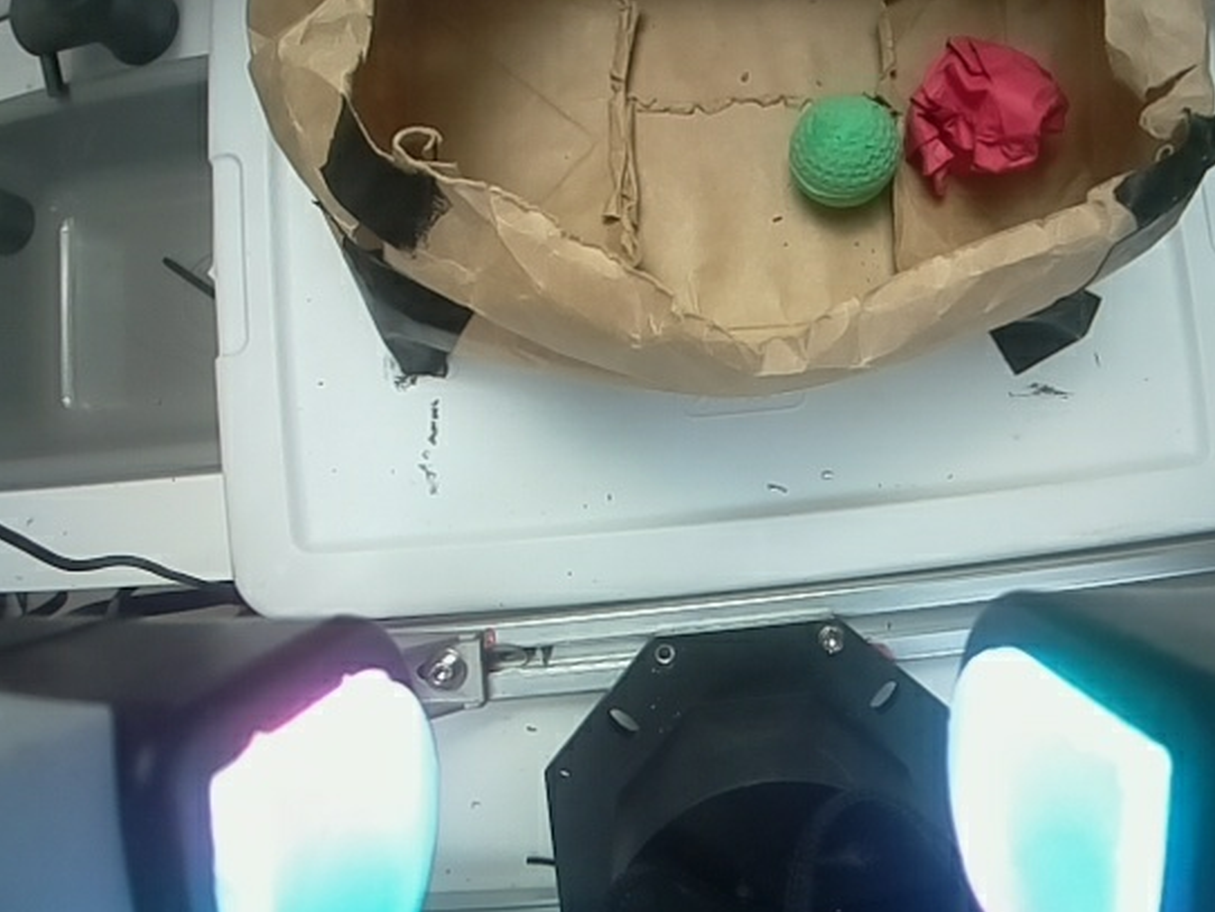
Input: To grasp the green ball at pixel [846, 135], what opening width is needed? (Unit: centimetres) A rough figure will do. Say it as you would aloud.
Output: Four centimetres.
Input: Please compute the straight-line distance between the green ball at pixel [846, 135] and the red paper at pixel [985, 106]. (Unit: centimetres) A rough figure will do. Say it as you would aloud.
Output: Five centimetres.
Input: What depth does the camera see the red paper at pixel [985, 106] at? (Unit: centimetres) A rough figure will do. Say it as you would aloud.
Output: Twenty-five centimetres.
